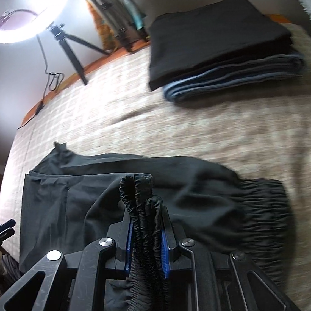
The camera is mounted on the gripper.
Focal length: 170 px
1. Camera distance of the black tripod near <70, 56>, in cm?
36.2 cm.
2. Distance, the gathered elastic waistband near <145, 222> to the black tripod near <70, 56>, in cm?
46.6 cm.
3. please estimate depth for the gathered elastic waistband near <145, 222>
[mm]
97 mm.
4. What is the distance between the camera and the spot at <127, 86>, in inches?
12.8 in.
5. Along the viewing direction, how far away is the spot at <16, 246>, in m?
0.291 m.
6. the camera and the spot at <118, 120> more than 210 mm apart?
Yes.
